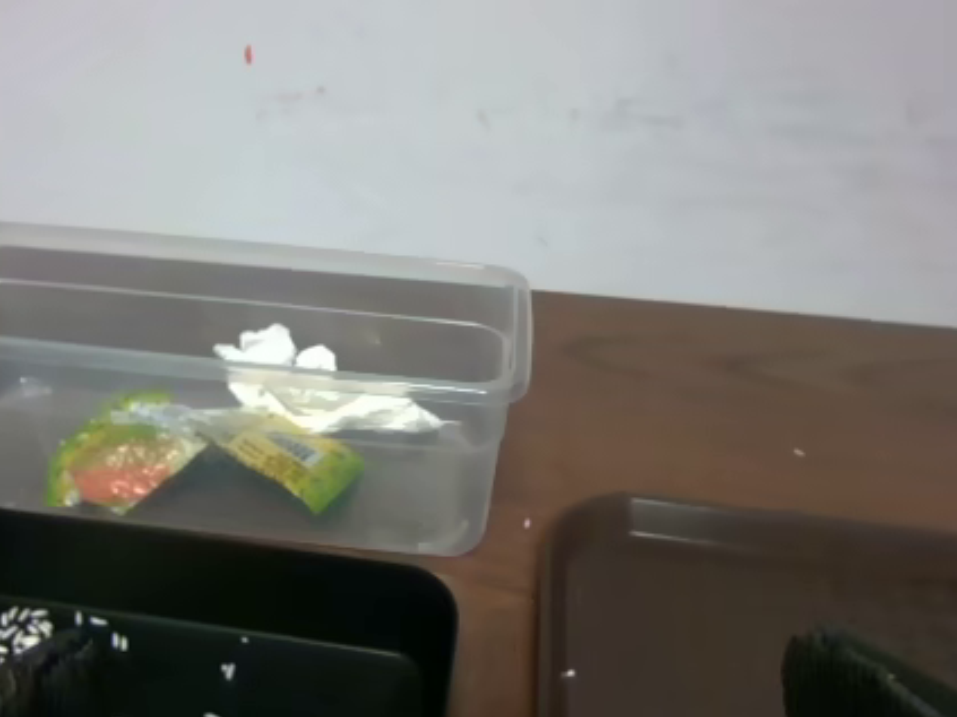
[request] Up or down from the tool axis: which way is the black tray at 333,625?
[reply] Down.
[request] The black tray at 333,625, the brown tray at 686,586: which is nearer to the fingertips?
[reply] The black tray.
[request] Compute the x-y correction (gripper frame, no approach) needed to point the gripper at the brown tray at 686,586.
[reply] Right 11.2 cm, down 14.8 cm.
